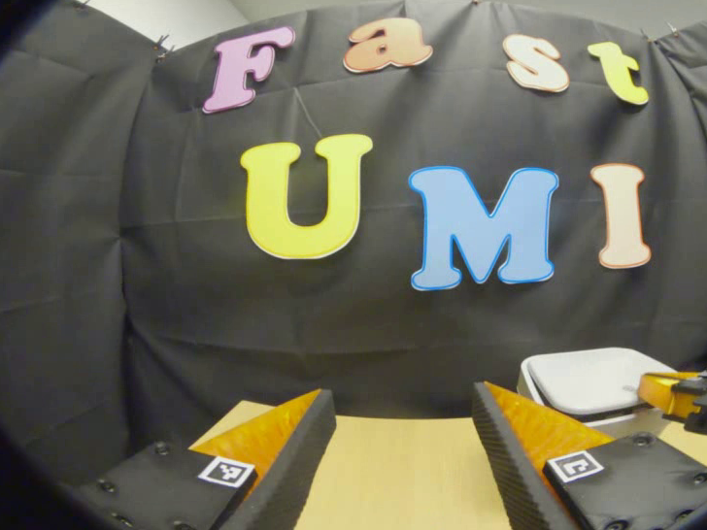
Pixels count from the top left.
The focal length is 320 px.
The camera sees the spot at 439,238 at a depth of 73 cm.
Looking through the camera, the spot at 354,257 is about 76 cm away.
In this image, the depth of the spot at 178,254 is roughly 82 cm.
The range from the camera to the spot at 179,64 is 81 cm.
In this image, the depth of the spot at 295,240 is roughly 77 cm.
